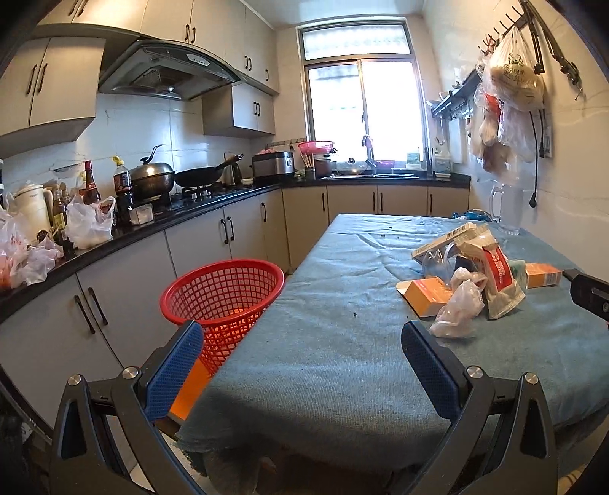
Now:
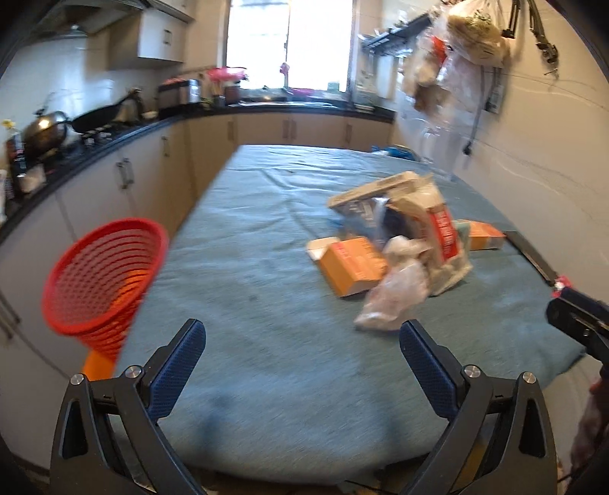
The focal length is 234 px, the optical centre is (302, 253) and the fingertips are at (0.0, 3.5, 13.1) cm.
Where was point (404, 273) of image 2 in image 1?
[461, 287]
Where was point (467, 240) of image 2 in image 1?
[524, 277]
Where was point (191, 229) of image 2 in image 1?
[304, 271]
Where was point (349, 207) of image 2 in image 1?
[427, 257]
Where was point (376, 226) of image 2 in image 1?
[446, 267]
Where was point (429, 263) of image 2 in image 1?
[486, 291]
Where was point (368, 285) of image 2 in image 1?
[439, 307]
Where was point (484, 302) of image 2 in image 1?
[538, 325]
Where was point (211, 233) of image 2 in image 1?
[319, 275]
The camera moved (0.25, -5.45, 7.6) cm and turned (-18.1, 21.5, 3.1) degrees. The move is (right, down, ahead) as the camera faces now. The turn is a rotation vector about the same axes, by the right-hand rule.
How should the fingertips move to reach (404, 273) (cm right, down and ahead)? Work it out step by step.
Match in image 1: (461, 287)
Lens distortion: too large to triangulate
Depth ≈ 16.1 cm
Right of the camera ≈ 7.5 cm
Down from the camera ≈ 1.4 cm
Offset = (right, down, depth) - fingertips = (7.5, 1.4, 16.1) - (0.0, 3.5, 13.1) = (7.5, -2.1, 3.0) cm
Between the fingers? no
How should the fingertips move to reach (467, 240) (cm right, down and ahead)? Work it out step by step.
Match in image 1: (524, 277)
Lens distortion: too large to triangulate
Depth ≈ 26.2 cm
Right of the camera ≈ 22.6 cm
Down from the camera ≈ -1.7 cm
Offset = (right, down, depth) - fingertips = (22.6, -1.7, 26.2) - (0.0, 3.5, 13.1) = (22.6, -5.2, 13.1) cm
Between the fingers? no
